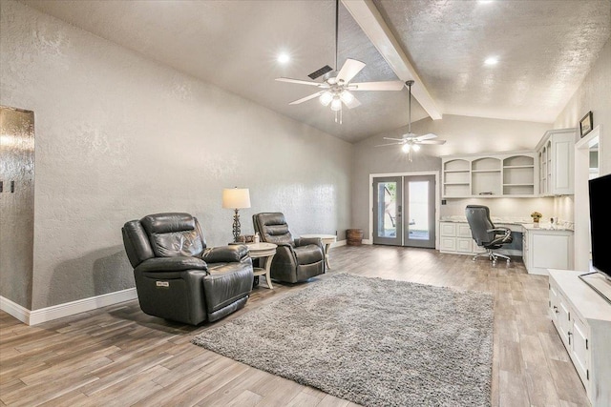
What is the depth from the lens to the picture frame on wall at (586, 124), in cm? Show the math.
Opposite edges: (590, 110), (581, 138)
Actual size across the line of sight ≈ 36.0 cm
Apparent size = √((590 − 581)² + (138 − 110)²) = 29 px
Focal length ≈ 310 px
Depth = focal length × actual size ÷ apparent size = 310 × 36.0 ÷ 29 = 384.8 cm
